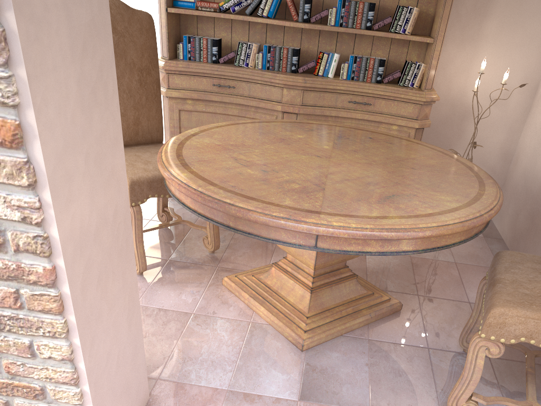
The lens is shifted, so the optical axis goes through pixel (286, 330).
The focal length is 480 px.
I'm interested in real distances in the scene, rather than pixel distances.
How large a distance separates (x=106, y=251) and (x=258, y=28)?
8.80 ft

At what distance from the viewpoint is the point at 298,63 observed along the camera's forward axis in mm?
3244

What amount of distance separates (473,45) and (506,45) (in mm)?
214

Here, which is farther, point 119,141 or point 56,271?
point 119,141

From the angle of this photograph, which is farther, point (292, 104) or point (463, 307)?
point (292, 104)

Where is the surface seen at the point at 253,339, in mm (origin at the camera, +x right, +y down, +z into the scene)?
(-154, 40, 2240)

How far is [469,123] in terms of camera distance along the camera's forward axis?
3.46 metres

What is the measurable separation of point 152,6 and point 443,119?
435cm

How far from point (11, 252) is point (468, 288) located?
2442 millimetres

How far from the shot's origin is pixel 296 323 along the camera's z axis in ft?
7.42

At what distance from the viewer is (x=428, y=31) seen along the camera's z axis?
10.3 ft

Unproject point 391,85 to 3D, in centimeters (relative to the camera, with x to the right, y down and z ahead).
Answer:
(69, -162, 317)

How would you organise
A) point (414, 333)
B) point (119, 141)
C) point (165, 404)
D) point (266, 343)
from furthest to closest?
point (414, 333)
point (266, 343)
point (165, 404)
point (119, 141)

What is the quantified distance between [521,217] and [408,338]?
155 centimetres

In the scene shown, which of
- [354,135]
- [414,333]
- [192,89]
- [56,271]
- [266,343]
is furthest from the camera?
[192,89]

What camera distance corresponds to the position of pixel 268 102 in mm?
3250

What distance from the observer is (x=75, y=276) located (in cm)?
116

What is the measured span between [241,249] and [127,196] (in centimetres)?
161

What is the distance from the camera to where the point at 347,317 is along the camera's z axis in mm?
2363

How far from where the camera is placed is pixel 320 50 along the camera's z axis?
129 inches

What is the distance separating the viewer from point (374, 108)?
3232 millimetres

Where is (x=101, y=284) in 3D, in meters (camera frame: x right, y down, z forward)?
(-0.51, -0.13, 1.31)

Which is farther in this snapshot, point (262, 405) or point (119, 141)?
point (262, 405)
